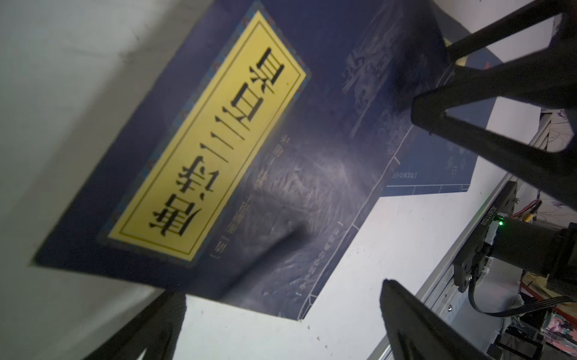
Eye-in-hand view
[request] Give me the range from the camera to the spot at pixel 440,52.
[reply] 0.130 m
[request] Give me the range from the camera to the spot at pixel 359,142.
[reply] 0.112 m
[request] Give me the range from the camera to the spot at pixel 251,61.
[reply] 0.074 m
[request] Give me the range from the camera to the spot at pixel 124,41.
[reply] 0.069 m
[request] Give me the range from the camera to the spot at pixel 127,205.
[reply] 0.069 m
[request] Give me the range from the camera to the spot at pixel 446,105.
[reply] 0.111 m
